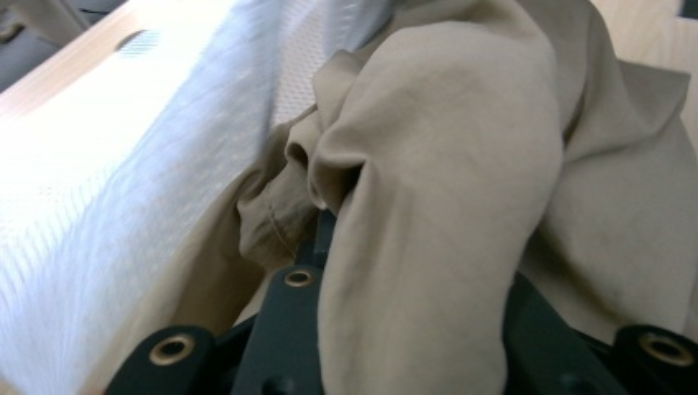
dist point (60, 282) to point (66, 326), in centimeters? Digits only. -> 3.4
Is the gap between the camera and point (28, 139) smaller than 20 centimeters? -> no
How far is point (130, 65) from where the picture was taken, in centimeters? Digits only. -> 35.1
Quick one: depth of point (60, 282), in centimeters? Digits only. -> 23.3
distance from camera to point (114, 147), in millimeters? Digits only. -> 293
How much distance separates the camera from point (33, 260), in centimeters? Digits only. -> 24.5
